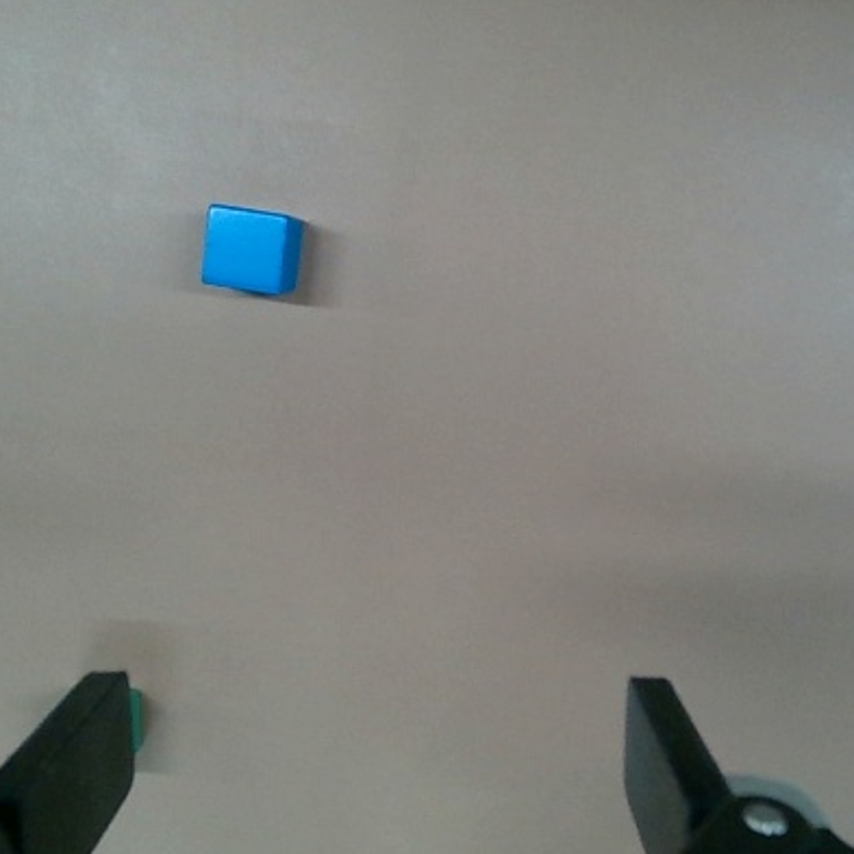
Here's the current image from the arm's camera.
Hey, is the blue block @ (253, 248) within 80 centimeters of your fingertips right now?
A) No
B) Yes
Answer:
B) Yes
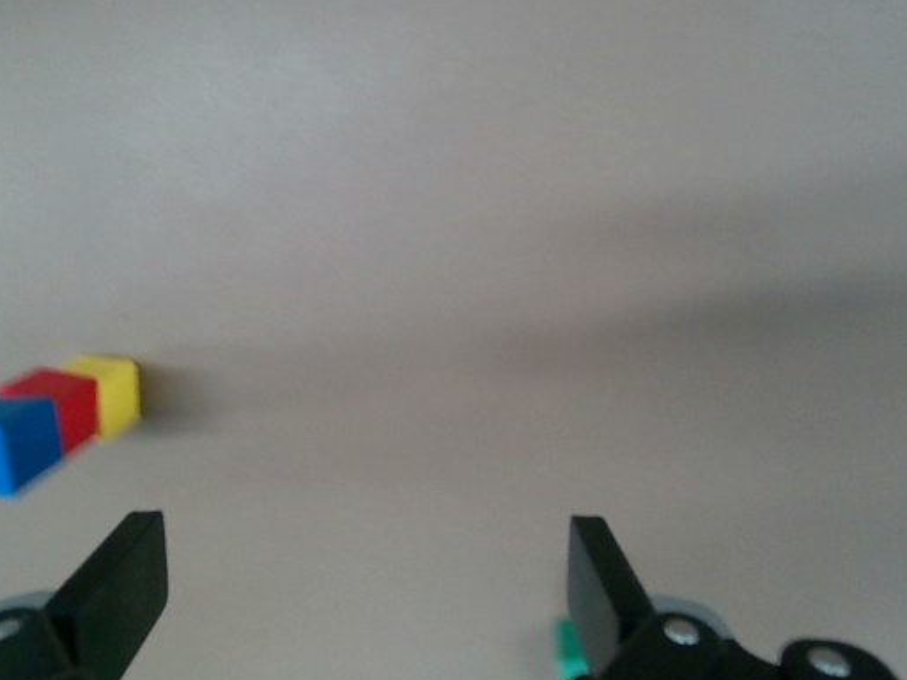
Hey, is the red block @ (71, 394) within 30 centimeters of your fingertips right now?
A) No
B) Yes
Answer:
A) No
